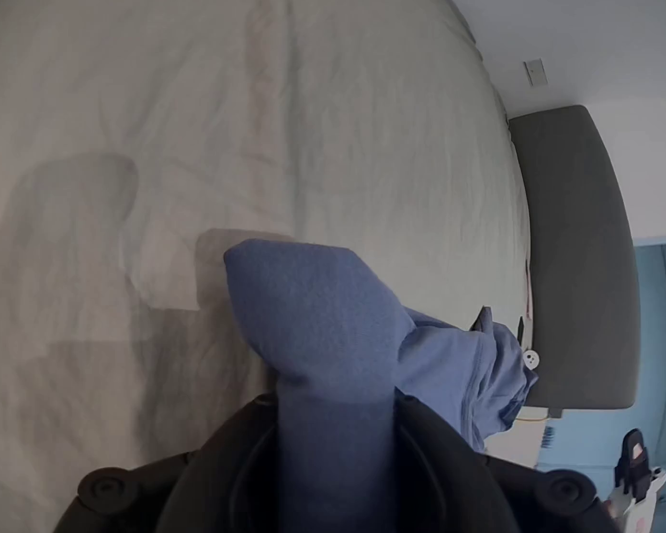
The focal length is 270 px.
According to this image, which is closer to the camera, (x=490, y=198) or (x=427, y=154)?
(x=427, y=154)

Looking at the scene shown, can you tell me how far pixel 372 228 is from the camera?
0.509 ft

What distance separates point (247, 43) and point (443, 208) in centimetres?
20.8

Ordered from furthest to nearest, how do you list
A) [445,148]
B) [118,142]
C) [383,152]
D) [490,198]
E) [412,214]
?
1. [490,198]
2. [445,148]
3. [412,214]
4. [383,152]
5. [118,142]

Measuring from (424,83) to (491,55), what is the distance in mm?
1239

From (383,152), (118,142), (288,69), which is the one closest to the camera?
(118,142)

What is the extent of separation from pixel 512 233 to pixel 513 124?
1.076 metres

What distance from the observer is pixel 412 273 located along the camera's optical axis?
0.188 metres

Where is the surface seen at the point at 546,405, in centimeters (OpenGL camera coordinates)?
(81.4, -53.4, -74.0)

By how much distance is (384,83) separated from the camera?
17.4 cm

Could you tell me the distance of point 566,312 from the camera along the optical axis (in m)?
0.797

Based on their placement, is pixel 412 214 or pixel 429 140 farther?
pixel 429 140

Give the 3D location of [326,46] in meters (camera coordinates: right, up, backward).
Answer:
(-0.005, 0.133, -0.129)

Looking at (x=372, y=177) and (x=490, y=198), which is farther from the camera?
(x=490, y=198)

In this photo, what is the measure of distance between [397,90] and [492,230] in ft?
1.036

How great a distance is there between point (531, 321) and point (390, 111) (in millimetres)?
1041

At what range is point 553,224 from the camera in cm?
92.0

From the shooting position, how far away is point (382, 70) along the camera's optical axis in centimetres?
17.6

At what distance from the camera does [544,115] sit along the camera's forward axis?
1035 mm

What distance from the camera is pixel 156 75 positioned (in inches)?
2.61

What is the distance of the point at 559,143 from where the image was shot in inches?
37.51

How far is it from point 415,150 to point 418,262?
92 millimetres

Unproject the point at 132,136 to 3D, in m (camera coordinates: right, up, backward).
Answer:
(-0.063, 0.041, -0.064)
